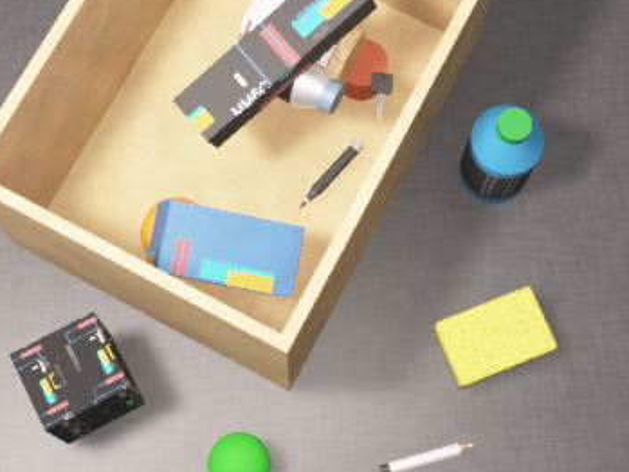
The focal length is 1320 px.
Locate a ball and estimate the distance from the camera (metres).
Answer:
(238, 463), 1.164 metres

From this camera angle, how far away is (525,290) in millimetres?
1233

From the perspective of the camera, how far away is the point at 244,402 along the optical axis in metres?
1.23

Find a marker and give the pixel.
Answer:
(334,172)

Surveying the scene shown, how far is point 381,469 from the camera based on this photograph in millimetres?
1210

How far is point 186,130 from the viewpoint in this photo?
129.6 cm

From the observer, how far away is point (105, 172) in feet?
4.21

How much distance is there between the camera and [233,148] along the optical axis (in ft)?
4.24

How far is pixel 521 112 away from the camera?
1.16m

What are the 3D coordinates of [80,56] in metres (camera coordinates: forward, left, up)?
(1.153, 0.206, 0.157)

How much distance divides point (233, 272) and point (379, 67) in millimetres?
267

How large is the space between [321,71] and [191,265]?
0.682ft

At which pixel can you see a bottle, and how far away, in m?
(501, 154), 1.176 m

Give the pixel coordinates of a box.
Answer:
[274,53]

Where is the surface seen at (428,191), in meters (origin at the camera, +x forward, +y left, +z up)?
(1.286, -0.110, 0.043)

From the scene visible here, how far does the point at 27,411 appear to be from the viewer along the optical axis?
1.23 metres

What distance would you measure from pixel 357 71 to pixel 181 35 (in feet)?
0.62
